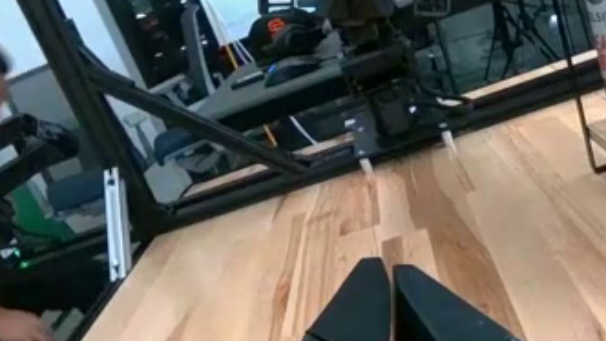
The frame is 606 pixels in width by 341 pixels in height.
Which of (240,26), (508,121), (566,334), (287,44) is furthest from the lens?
(240,26)

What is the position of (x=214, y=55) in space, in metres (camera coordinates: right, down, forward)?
(-0.503, -0.662, 3.474)

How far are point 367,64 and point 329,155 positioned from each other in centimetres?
15.5

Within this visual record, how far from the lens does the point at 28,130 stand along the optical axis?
3.407 feet

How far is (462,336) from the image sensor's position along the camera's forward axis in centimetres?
7.2

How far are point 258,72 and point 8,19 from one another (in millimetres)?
2328

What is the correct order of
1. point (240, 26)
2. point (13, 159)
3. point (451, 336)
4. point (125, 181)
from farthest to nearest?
1. point (240, 26)
2. point (13, 159)
3. point (125, 181)
4. point (451, 336)

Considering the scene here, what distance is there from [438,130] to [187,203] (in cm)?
37.4

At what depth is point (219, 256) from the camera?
67.4 cm

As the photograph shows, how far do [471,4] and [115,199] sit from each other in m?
0.732

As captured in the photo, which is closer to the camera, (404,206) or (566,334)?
(566,334)

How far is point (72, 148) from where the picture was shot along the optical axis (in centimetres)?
104.8

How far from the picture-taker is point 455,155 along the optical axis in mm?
682

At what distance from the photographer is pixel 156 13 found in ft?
11.915

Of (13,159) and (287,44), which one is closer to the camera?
(13,159)

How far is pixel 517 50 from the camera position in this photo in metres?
3.579

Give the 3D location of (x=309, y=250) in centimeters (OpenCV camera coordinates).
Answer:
(0.7, 8.1, 59.4)

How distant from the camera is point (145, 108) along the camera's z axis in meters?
0.772

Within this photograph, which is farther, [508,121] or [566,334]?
[508,121]

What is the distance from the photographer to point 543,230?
465mm

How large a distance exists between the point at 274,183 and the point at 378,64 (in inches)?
8.27

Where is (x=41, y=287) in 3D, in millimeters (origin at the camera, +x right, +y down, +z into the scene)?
(-378, 170, 880)

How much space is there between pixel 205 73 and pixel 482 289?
9.755 ft
